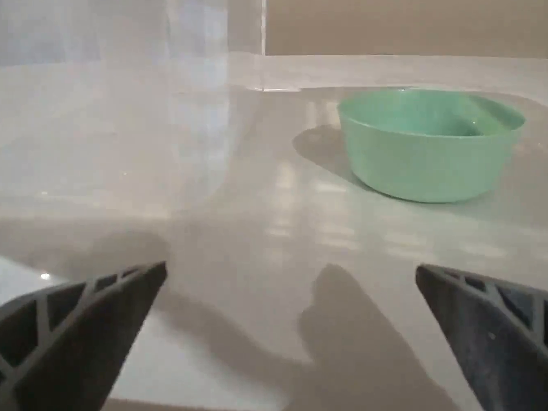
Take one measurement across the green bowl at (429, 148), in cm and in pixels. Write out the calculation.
True size ≈ 9.7 cm
Edges: (343, 140), (511, 152)
Size in pixels = √((511 − 343)² + (152 − 140)²) = 168 px
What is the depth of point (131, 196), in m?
0.221
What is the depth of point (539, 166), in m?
0.284
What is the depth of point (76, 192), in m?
0.223
